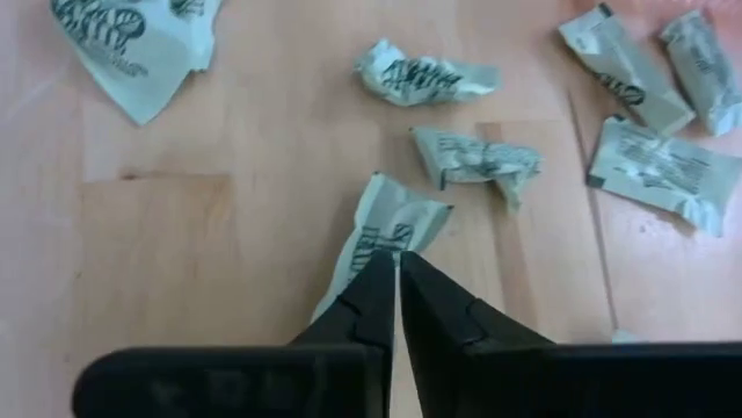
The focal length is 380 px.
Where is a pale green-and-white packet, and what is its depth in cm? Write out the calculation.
Position in the image: (421, 80)
Opposite edges: (356, 63), (481, 95)
Size in the image = sqrt((481 - 356)**2 + (95 - 63)**2) = 129 px
Real size ~ 4.4 cm
Distance = focal length * real size / size in the image = 380 * 4.4 / 129 = 13.0 cm
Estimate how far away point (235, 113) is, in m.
0.12
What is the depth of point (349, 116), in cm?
13.2
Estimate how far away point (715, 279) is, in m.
0.15
